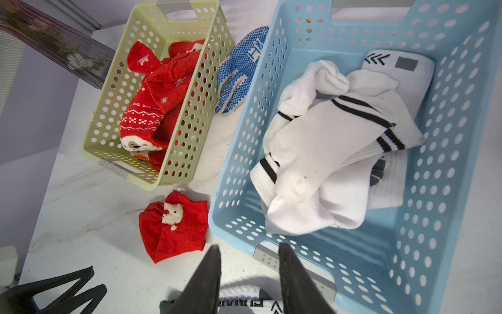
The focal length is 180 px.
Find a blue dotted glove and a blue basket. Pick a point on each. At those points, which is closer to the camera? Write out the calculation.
Blue dotted glove: at (238, 67), depth ≈ 32.3 cm
Blue basket: at (387, 261), depth ≈ 20.4 cm
Comparison: 20.4 < 32.3
Closer: blue basket
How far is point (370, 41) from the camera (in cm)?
23.7
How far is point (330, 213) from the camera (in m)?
0.18
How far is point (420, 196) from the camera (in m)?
0.18
